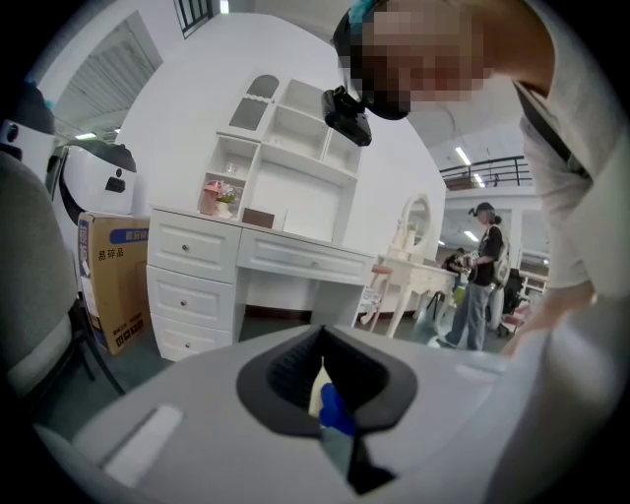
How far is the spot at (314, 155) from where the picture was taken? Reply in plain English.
The estimated depth of the spot at (314, 155) from the camera is 109.7cm.

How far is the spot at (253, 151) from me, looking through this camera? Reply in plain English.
The spot at (253, 151) appears at a camera distance of 83.3cm.

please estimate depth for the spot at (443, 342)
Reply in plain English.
The distance between the lens and the spot at (443, 342) is 125.3cm.

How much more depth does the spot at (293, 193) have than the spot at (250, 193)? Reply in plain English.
The distance from the camera to the spot at (293, 193) exceeds that to the spot at (250, 193) by 18.3cm.

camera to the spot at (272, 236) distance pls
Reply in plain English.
From where the picture was taken, the spot at (272, 236) is about 53.9cm away.

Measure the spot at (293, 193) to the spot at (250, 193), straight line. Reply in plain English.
The estimated distance from the spot at (250, 193) to the spot at (293, 193) is 33.4cm.

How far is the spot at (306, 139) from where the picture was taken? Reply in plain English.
In camera coordinates, the spot at (306, 139) has a depth of 105.2cm.

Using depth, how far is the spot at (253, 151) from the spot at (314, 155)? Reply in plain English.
Between the spot at (253, 151) and the spot at (314, 155), the distance is 49.8cm.

